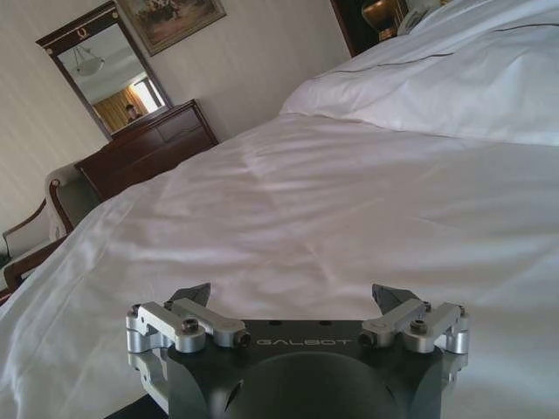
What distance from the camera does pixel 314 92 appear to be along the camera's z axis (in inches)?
46.02

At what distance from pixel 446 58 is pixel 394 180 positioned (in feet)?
0.889

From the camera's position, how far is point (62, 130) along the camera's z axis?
3191 mm

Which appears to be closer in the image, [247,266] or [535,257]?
[535,257]

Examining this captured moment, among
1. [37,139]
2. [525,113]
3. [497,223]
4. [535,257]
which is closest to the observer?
[535,257]

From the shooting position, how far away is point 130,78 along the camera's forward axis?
123.30 inches

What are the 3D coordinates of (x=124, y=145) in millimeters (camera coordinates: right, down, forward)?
(-1287, -571, 2901)

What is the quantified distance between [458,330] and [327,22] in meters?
3.691

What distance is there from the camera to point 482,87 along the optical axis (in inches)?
16.56

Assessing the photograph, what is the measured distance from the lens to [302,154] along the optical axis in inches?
27.81

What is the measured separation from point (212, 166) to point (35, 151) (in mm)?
3022

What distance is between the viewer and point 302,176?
60.4 centimetres

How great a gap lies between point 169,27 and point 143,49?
0.311m

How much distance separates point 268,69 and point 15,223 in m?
2.929

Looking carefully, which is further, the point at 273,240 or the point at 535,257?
the point at 273,240

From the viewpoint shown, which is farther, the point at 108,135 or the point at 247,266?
the point at 108,135

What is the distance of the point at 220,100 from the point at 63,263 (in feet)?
8.980

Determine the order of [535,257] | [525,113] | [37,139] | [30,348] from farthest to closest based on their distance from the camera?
[37,139] → [30,348] → [525,113] → [535,257]

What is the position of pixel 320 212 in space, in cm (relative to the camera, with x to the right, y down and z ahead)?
(6.0, 0.1, 45.8)

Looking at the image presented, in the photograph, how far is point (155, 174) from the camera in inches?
118.81

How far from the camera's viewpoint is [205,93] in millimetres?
3305

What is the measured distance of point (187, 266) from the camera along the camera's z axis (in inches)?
19.91

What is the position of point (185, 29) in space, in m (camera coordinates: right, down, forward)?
(-0.823, -1.678, 3.107)
